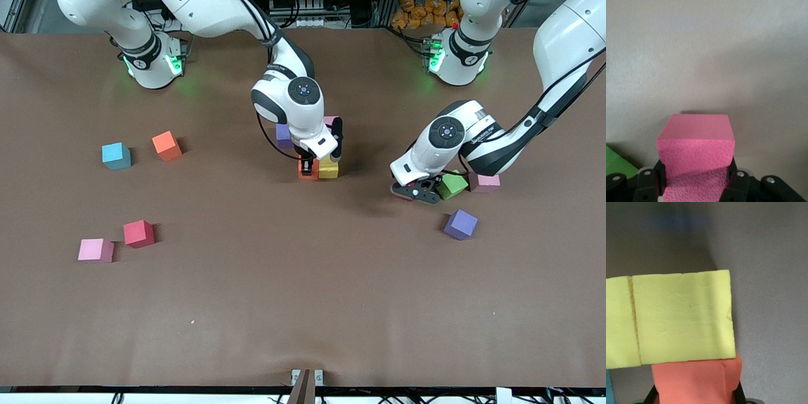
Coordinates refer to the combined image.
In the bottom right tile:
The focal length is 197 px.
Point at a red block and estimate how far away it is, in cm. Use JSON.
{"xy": [696, 396], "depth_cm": 13.3}
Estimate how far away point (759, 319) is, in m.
0.188
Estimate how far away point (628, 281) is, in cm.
12.6
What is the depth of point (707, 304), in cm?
12.8
